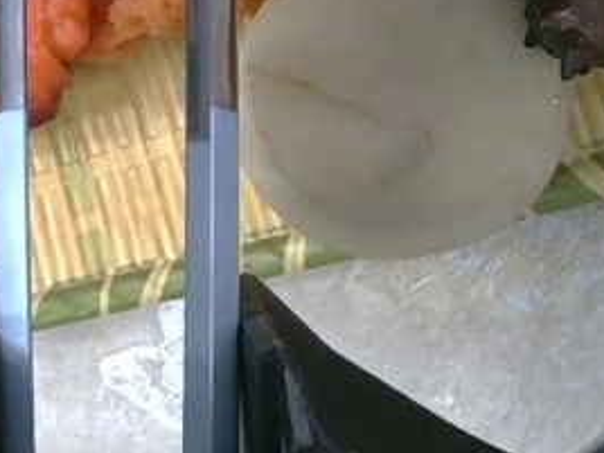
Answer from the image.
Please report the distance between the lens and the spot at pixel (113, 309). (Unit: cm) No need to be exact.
23 cm.
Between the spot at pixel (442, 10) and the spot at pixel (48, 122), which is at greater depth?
The spot at pixel (48, 122).
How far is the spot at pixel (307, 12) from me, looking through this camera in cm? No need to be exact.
17 cm.
